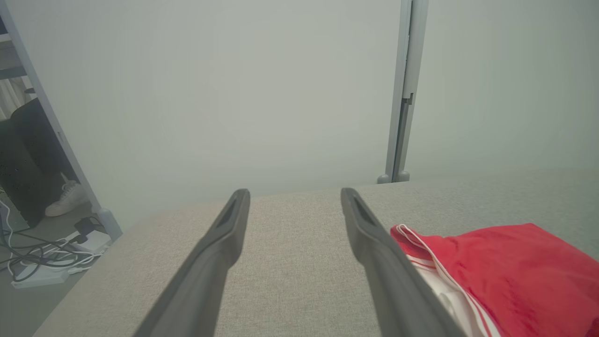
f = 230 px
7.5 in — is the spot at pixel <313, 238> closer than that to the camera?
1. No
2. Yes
1.
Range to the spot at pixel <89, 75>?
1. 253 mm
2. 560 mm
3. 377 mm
2.
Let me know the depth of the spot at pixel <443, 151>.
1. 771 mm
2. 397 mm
1.
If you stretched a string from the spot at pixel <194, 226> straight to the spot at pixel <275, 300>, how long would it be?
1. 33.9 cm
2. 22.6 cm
2.
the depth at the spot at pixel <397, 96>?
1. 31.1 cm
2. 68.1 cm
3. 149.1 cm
2.
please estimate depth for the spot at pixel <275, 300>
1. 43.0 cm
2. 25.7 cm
2.
